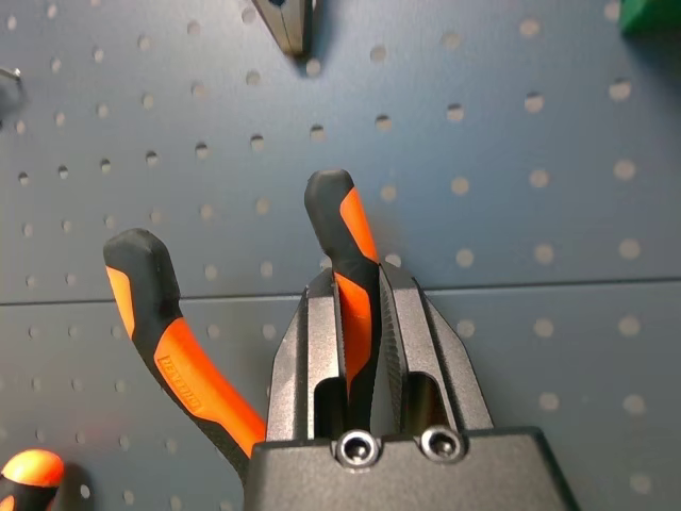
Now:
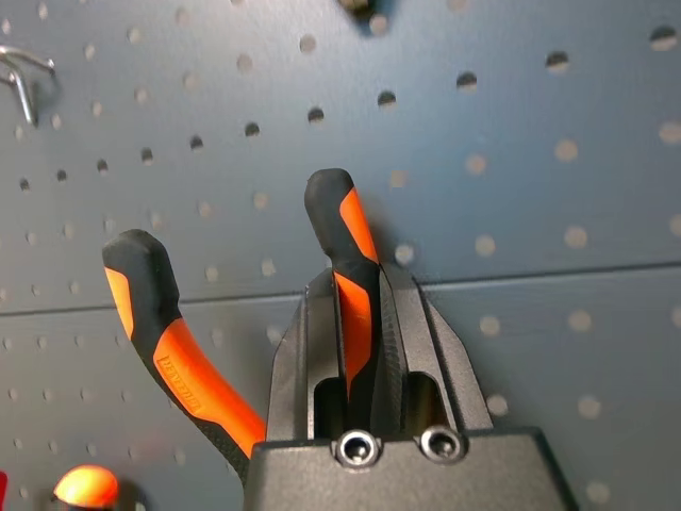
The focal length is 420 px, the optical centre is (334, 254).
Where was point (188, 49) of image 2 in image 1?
[150, 71]
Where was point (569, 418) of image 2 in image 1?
hidden
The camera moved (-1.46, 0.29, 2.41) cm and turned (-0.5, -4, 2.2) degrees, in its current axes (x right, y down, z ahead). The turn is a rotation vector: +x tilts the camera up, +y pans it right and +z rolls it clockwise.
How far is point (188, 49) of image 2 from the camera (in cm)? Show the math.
In image 1: (150, 71)
Lens distortion: small
With the camera's turn undone = (150, 71) rotated by (0.5, 4, -2.2) degrees = (177, 78)
Disparity in y = 78 − 49 = 29 px
Pixels from centre = 78 − 254 = -176 px
Depth = (focal length × move down − pixels from centre × move ahead) ÷ disparity = (420 × 0.29 − (-176) × 2.41) ÷ 29 = (121.8 − (-424.16)) ÷ 29 = 545.96 ÷ 29 = 18.8 cm
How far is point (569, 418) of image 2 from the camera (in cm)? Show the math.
In image 1: hidden, so can't triangulate
Depth ≈ 13.5 cm
